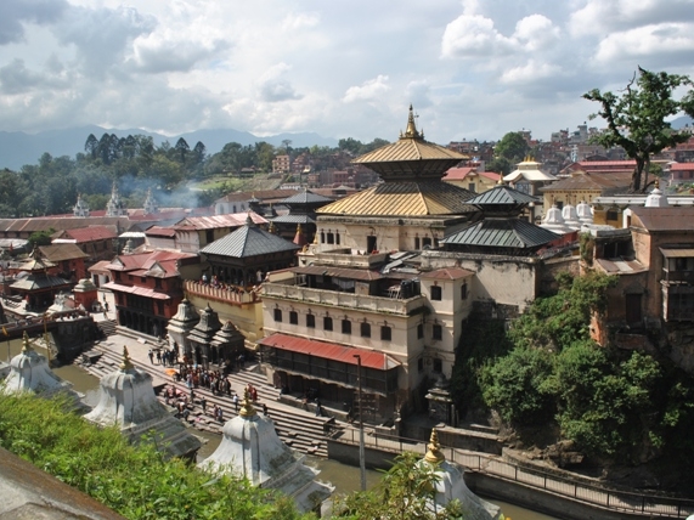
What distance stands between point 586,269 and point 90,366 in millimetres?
36146

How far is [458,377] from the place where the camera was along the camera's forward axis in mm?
31650

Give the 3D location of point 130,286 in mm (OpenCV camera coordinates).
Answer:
(-18041, 2178, 50737)

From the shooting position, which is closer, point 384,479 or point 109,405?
point 384,479

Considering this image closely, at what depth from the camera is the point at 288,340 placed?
118 ft

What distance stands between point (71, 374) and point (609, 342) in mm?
37675

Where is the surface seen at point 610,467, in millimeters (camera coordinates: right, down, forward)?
(11642, 9146, 26832)

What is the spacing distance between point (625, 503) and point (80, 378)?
36816 mm

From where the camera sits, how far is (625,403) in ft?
86.5

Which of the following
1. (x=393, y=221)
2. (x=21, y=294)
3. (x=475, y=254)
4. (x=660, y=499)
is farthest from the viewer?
(x=21, y=294)

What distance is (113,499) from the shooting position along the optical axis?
8.84 m

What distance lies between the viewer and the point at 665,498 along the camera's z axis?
24.8 meters

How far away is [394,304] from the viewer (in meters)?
31.9

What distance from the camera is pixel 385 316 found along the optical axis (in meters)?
32.3

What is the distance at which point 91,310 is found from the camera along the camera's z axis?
57.1 meters

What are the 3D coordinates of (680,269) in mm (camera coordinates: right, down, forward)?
(15085, 412, 27531)

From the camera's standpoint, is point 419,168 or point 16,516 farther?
point 419,168

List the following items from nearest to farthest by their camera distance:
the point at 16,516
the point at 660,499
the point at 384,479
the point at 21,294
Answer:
the point at 16,516 < the point at 384,479 < the point at 660,499 < the point at 21,294

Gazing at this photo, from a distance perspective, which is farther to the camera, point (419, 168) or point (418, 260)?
point (419, 168)

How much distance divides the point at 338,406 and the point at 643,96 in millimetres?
27760

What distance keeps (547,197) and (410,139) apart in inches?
908

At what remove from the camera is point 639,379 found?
87.6 feet

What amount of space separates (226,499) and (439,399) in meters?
23.4
